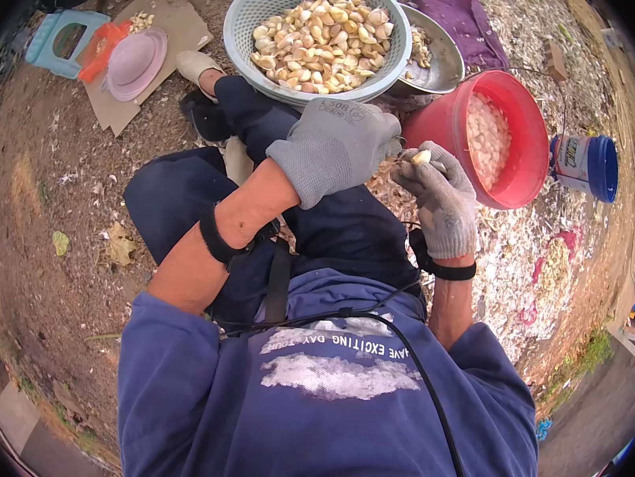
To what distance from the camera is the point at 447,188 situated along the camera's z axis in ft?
0.874

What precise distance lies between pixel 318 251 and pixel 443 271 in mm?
201

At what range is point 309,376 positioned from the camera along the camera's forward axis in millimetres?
186

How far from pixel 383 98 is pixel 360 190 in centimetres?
42.7

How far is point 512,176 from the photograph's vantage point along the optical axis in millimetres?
483

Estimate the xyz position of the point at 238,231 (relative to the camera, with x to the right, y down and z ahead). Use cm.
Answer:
(-7.4, -0.7, 22.2)

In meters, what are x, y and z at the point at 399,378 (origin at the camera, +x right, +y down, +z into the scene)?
(0.078, 0.132, 0.195)

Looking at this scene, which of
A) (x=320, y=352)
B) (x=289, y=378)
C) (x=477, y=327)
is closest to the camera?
(x=289, y=378)

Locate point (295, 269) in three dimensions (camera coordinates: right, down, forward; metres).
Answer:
(-0.037, 0.051, 0.397)

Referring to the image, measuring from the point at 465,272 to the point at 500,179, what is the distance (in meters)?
0.417

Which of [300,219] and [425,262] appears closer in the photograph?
[425,262]

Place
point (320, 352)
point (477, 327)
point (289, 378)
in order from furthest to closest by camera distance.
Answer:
point (477, 327) > point (320, 352) > point (289, 378)

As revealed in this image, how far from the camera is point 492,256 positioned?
0.847 meters

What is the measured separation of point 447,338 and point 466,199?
21.6cm

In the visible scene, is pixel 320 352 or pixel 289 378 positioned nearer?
pixel 289 378

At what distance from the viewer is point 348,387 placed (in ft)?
0.609

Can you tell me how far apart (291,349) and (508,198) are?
0.593 metres

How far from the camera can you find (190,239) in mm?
226

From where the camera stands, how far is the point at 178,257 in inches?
8.79

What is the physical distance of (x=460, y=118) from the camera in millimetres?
361

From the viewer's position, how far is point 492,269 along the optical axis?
874mm

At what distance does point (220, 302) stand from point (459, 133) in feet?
1.663
